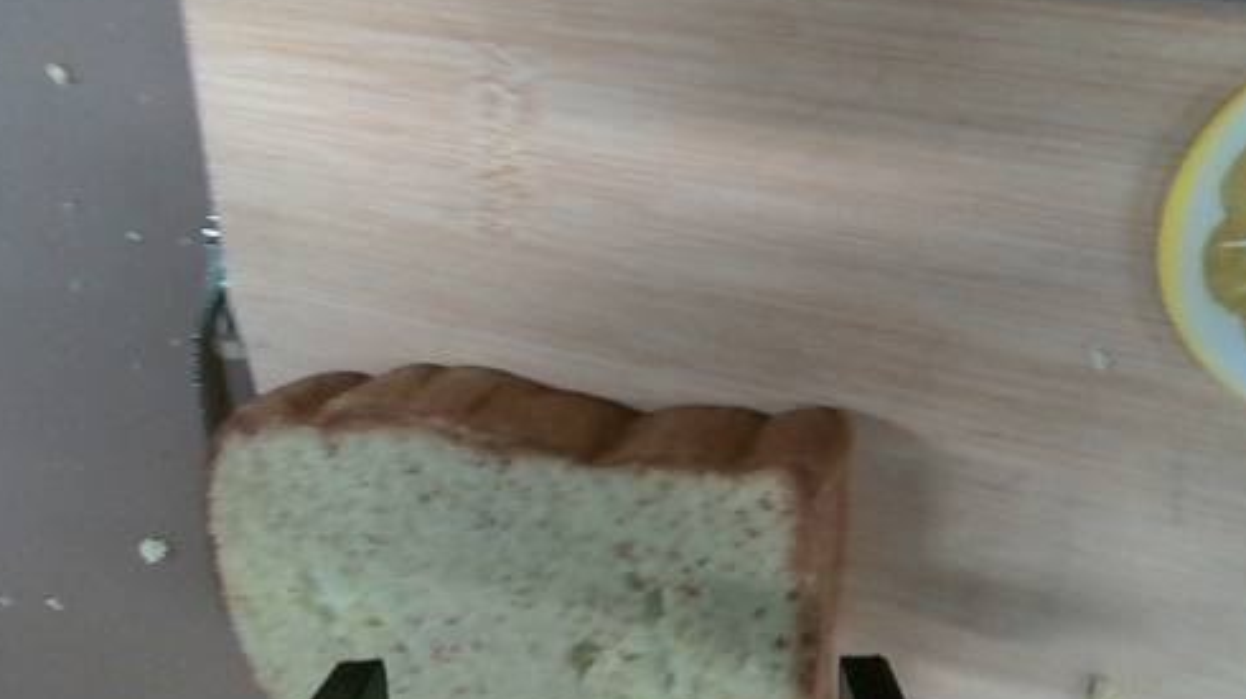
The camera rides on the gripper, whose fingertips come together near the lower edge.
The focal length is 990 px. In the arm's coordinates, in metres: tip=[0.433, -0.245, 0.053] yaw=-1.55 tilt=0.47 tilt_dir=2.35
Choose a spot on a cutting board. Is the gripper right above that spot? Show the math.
Cutting board: at (642, 176)
Where the gripper would land: (665, 598)
Offset right in the image ≈ -0.010 m
Offset up in the image ≈ 0.075 m
Image right, in the arm's axes = (cos(yaw), sin(yaw)) = (cos(-1.55), sin(-1.55)) = (0.021, -1.000)
Image up, in the arm's axes = (-sin(yaw), cos(yaw)) = (1.000, 0.021)
Move = offset right * image right + offset up * image up = -0.010 * (0.021, -1.000) + 0.075 * (1.000, 0.021) = (0.075, 0.012) m
New position = tip + move = (0.433, -0.245) + (0.075, 0.012) = (0.508, -0.233) m
Distance to move = sqrt(0.075^2 + 0.012^2) = 0.076 m
Lined up (within 0.02 m)? 0.076 >= 0.02, so no
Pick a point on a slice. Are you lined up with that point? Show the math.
Slice: at (591, 583)
Where the gripper would land: (665, 598)
Offset right in the image ≈ -0.016 m
Offset up in the image ≈ -0.001 m
Image right, in the arm's axes = (cos(yaw), sin(yaw)) = (cos(-1.55), sin(-1.55)) = (0.021, -1.000)
Image up, in the arm's axes = (-sin(yaw), cos(yaw)) = (1.000, 0.021)
Move = offset right * image right + offset up * image up = -0.016 * (0.021, -1.000) + (-0.001) * (1.000, 0.021) = (-0.001, 0.016) m
New position = tip + move = (0.433, -0.245) + (-0.001, 0.016) = (0.432, -0.229) m
Distance to move = sqrt((-0.001)^2 + 0.016^2) = 0.016 m
Lined up (within 0.02 m)? 0.016 < 0.02, so yes
